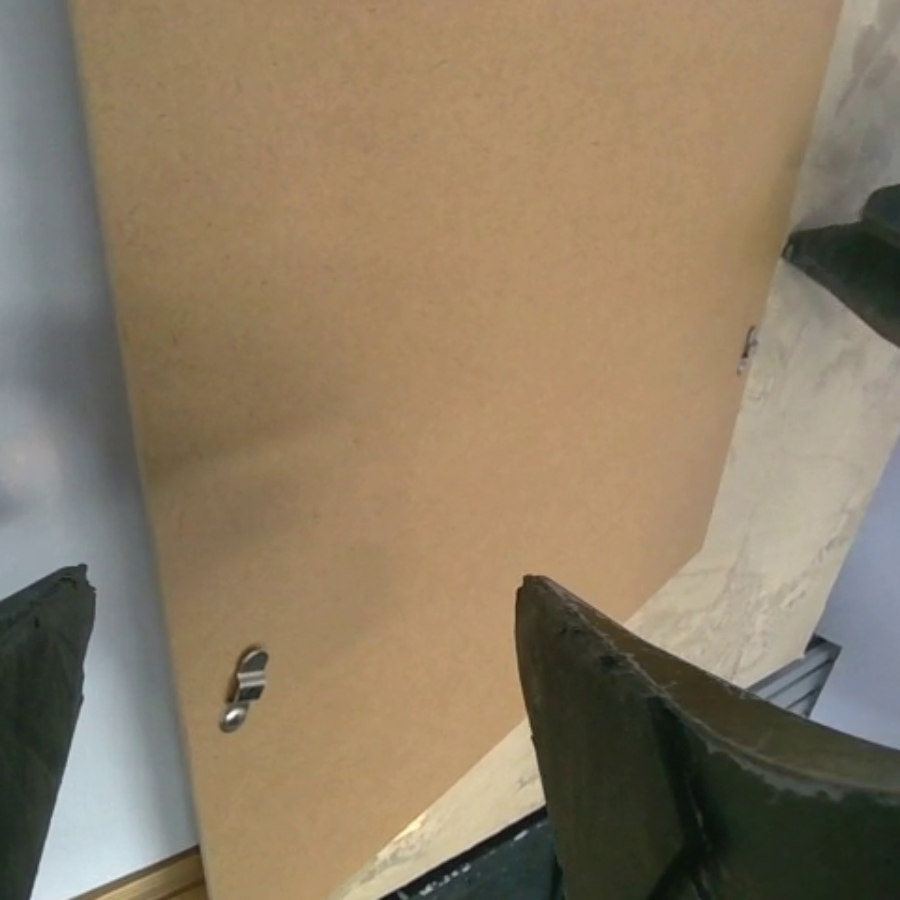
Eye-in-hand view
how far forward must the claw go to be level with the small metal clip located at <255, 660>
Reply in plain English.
21 millimetres or so.

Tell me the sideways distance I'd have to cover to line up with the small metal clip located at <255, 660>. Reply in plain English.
Around 16 millimetres to the left.

